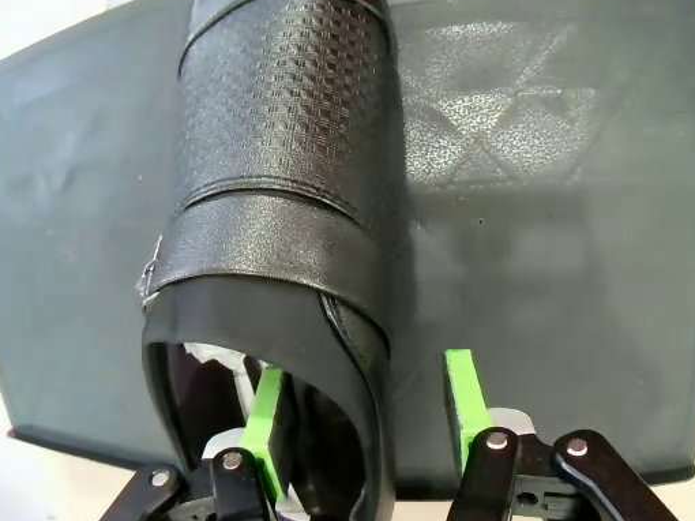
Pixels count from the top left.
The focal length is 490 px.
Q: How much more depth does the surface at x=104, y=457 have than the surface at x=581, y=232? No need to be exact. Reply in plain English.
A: Approximately 0.09 m.
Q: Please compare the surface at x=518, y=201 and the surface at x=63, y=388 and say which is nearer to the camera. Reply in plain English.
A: The surface at x=518, y=201 is the nearer one.
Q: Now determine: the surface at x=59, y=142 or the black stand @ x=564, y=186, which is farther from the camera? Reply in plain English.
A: The farther one is the surface at x=59, y=142.
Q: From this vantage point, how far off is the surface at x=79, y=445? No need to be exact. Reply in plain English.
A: Its depth is about 0.27 m.
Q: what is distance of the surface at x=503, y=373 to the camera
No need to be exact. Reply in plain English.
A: 0.20 m.
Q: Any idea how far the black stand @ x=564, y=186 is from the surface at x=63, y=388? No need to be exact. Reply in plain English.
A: Estimated: 0.30 m.
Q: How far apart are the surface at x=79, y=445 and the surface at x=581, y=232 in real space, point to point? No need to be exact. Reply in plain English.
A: Estimated: 0.31 m.
